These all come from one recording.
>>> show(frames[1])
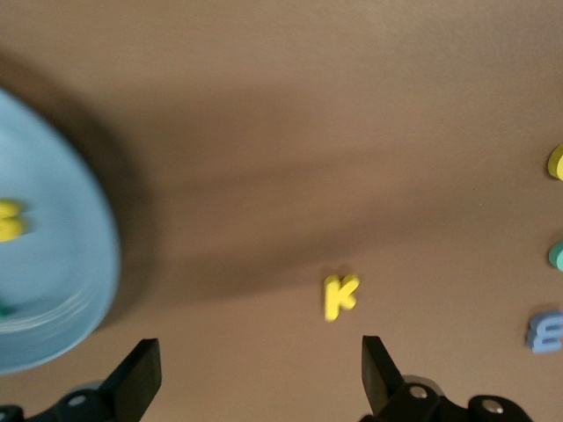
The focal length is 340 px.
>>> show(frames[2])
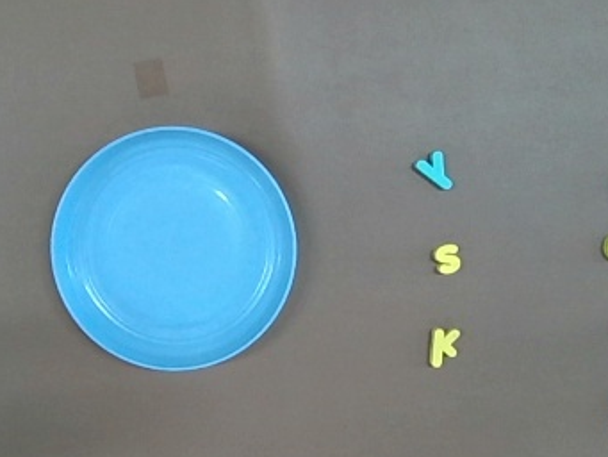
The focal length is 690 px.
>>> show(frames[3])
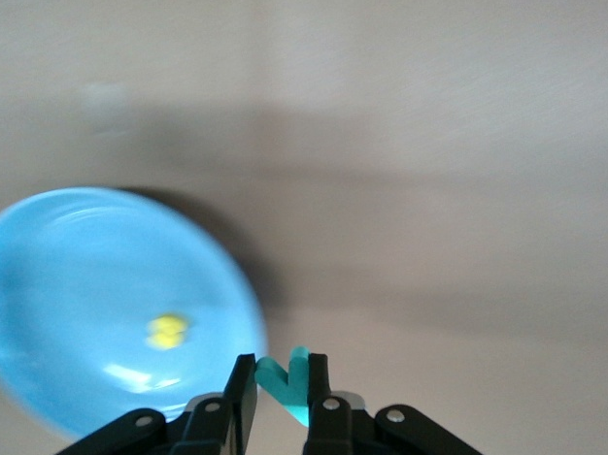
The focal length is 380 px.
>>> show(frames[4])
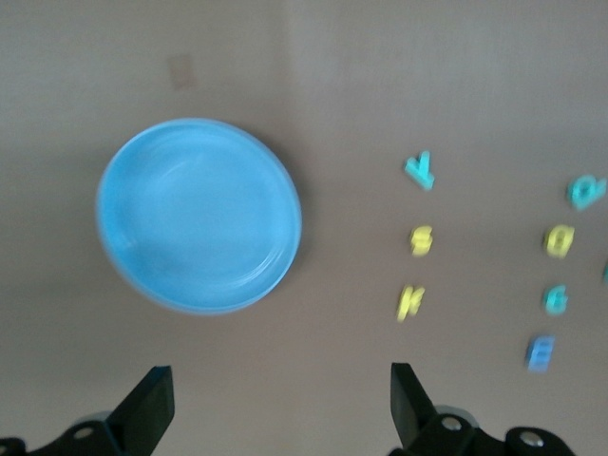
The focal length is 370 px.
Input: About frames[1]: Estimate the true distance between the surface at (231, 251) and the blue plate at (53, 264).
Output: 4.4 in
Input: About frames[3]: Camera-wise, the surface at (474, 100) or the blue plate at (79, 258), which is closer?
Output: the surface at (474, 100)
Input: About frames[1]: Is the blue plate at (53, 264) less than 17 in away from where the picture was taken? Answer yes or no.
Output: yes
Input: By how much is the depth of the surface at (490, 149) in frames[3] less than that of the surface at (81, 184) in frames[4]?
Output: 6.4 in
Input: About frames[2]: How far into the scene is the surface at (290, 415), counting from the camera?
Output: 23.2 in
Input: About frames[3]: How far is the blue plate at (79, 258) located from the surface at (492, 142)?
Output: 10.4 in
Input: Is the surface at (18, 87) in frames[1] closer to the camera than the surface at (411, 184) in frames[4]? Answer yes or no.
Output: yes
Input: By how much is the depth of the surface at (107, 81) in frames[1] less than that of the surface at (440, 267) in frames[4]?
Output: 9.0 in
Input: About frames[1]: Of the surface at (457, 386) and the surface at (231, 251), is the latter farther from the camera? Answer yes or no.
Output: no
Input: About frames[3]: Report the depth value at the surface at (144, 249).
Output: 9.4 in
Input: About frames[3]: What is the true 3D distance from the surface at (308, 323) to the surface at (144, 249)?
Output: 4.6 in
